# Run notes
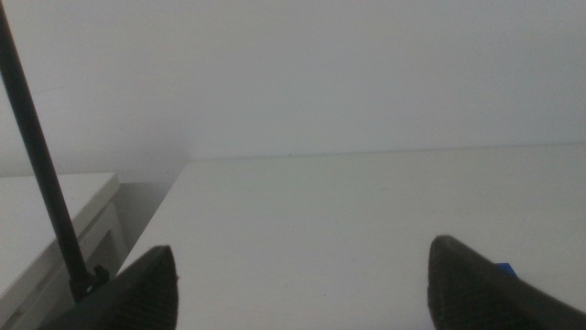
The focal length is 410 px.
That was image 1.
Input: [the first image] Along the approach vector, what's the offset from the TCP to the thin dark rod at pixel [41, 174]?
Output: Looks like 11.7 in.
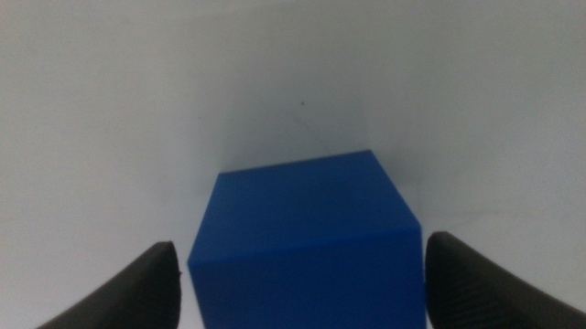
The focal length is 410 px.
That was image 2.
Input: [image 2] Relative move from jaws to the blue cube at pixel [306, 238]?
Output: It's 0.1 in left, 0.9 in up and 0.8 in back.
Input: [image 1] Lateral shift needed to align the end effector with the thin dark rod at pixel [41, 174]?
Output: 10.3 in left, approximately.
